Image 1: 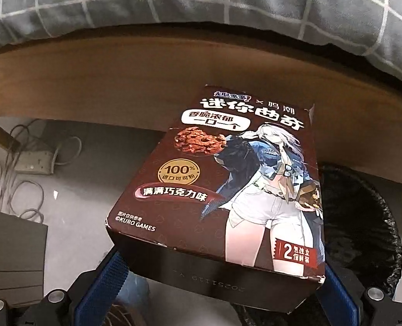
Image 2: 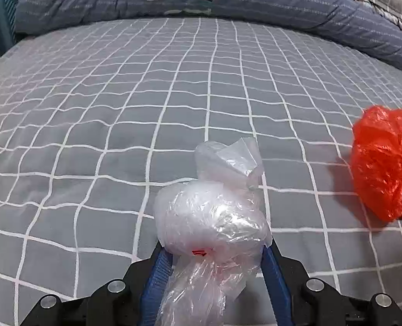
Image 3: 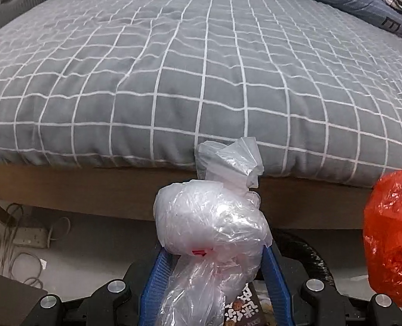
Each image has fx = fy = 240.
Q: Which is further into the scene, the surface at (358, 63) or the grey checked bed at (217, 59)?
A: The surface at (358, 63).
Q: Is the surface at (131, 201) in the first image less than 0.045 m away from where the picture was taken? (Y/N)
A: N.
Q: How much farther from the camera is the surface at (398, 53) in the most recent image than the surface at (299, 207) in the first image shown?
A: 0.42 m.
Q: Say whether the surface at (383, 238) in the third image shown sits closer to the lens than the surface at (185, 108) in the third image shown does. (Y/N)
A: Y.
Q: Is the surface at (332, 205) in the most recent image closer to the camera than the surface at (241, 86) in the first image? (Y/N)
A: N.
